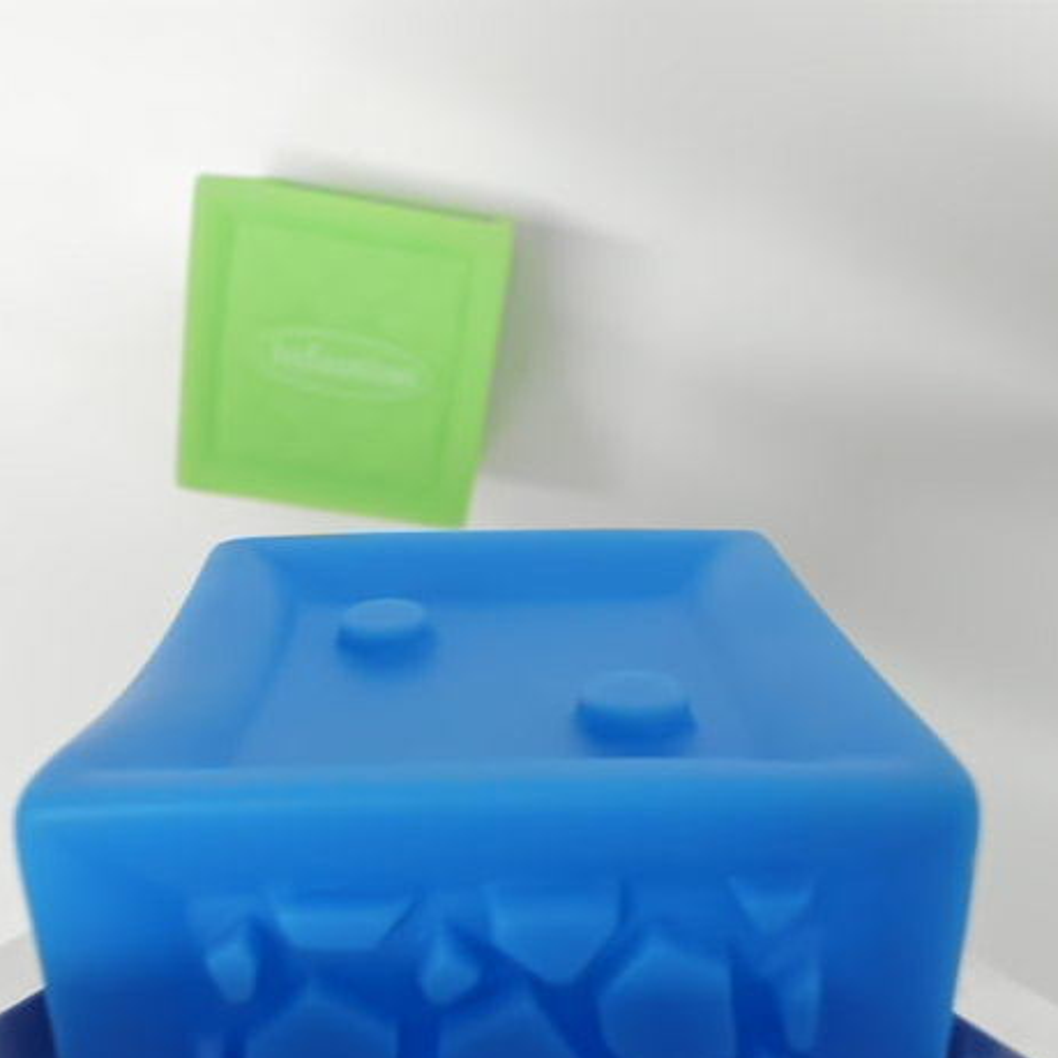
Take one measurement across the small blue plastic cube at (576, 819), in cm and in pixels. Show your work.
Physical size ≈ 5.7 cm
Edge pixels: (19, 819), (976, 819)
Apparent size = 976 - 19 = 957 px
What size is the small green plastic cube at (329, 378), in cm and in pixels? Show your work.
Physical size ≈ 5.4 cm
Edge pixels: (311, 502), (357, 197)
Apparent size = √((357 - 311)² + (502 - 197)²) = 308 px
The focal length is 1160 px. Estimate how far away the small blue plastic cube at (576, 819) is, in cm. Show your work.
Depth = focal length · physical size / apparent size = 1160 · 5.7 / 957 = 6.9 cm
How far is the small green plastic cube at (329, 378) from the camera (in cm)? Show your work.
Depth = focal length · physical size / apparent size = 1160 · 5.4 / 308 = 20.3 cm
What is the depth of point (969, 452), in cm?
26.3
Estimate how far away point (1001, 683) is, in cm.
27.9
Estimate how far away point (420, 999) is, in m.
0.07
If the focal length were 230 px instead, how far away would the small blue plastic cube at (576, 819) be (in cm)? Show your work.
Depth = focal length · physical size / apparent size = 230 · 5.7 / 957 = 1.4 cm
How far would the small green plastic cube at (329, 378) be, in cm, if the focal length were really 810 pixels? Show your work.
Depth = focal length · physical size / apparent size = 810 · 5.4 / 308 = 14.2 cm
